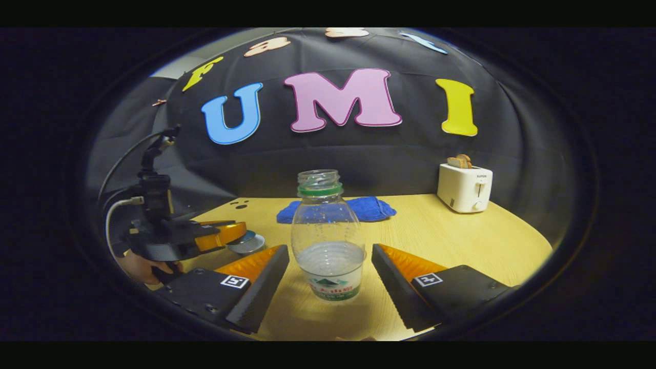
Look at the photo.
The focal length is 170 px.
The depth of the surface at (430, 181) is 51.9 centimetres.
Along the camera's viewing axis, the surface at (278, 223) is 43.8 centimetres out.
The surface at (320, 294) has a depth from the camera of 14.5 centimetres.
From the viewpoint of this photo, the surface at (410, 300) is 6.3 centimetres away.
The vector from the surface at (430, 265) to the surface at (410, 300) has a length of 4.5 centimetres.
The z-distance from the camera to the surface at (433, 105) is 40.7 centimetres.
